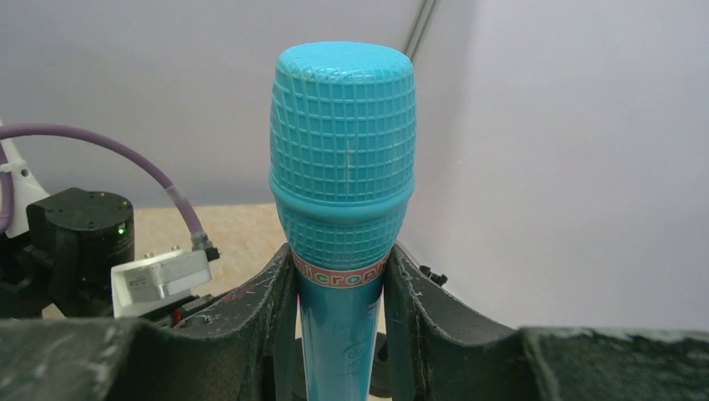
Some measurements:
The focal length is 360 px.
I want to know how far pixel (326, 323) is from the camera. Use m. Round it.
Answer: 0.13 m.
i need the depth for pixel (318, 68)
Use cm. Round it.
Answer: That's 8 cm.
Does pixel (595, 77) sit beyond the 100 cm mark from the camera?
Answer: No.
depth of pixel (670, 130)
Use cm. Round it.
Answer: 52 cm or so.
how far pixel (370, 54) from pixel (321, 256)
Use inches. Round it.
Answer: Approximately 2 in.
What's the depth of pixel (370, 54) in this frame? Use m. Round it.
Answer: Estimated at 0.09 m.
